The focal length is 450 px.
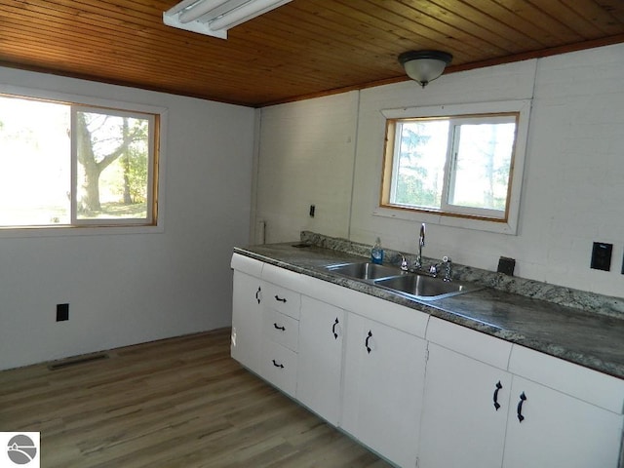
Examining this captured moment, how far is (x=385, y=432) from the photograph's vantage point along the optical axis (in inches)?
91.5

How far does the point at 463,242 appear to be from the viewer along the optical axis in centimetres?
269

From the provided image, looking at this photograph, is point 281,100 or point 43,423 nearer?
point 43,423

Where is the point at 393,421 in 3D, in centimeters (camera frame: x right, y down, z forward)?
(41, 95, 228)

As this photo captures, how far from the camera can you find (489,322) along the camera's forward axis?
1.88 meters

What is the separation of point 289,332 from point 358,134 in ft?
5.02

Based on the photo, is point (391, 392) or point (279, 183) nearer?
point (391, 392)

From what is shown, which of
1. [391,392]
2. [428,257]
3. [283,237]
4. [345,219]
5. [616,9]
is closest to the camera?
[616,9]

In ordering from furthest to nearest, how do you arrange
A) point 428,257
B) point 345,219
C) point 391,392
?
point 345,219
point 428,257
point 391,392

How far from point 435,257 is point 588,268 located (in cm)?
87

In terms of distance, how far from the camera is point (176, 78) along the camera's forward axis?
335 cm

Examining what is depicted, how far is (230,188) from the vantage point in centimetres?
433

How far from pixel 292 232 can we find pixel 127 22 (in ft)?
7.33

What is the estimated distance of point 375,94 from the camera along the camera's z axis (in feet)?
10.4

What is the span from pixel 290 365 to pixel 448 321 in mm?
1278

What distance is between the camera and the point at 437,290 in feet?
8.71

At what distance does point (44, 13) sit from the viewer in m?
2.07

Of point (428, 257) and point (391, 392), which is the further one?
point (428, 257)

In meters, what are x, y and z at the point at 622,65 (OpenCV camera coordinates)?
(1.41, -0.76, 2.03)

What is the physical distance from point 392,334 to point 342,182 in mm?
1523

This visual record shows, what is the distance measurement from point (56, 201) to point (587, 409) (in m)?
3.58

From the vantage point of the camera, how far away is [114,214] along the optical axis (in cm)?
373

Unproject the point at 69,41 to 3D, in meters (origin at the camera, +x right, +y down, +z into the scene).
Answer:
(-1.35, -1.07, 2.50)
